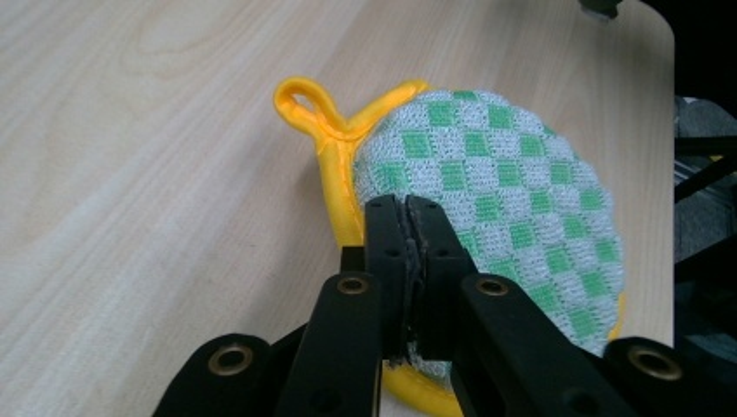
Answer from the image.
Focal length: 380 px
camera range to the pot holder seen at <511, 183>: 0.129 meters.
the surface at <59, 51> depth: 0.154 meters.
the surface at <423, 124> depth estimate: 0.127 meters.
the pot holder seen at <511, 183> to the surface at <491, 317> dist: 0.077 meters.
